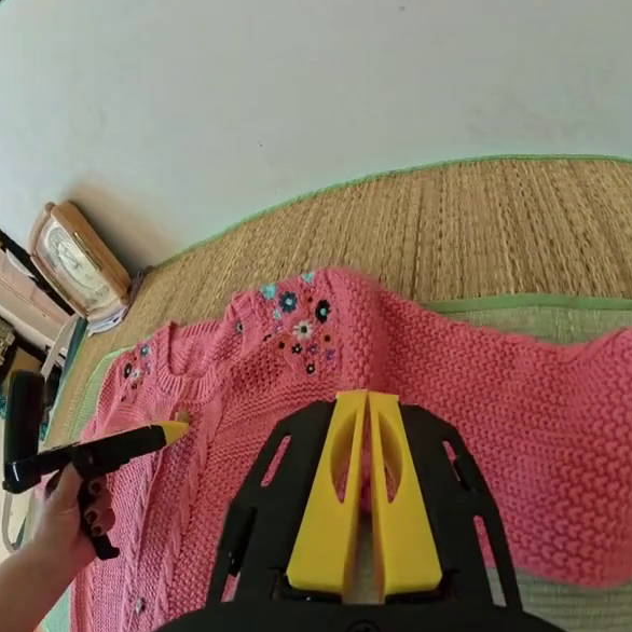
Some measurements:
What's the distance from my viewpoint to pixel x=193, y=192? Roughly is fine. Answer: Approx. 54 centimetres
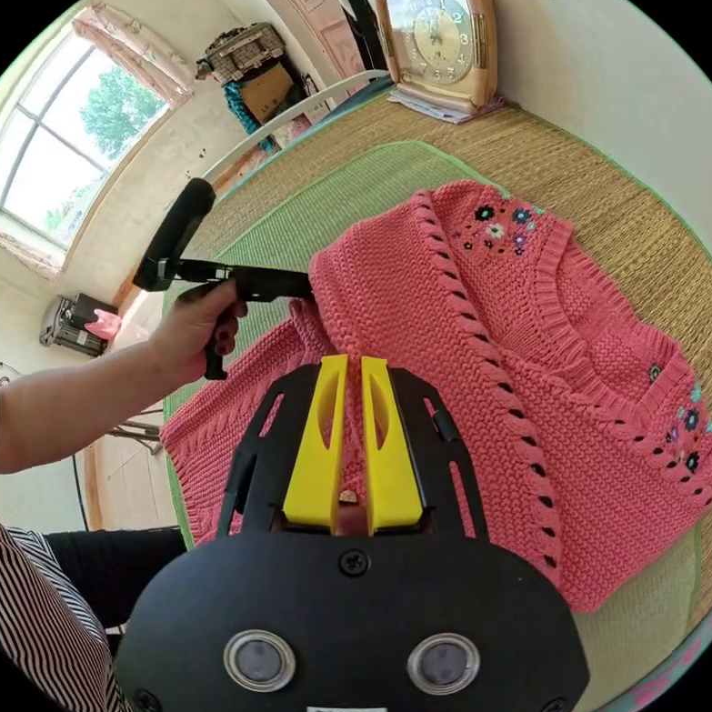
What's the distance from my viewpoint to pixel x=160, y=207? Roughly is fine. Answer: Approx. 187 centimetres
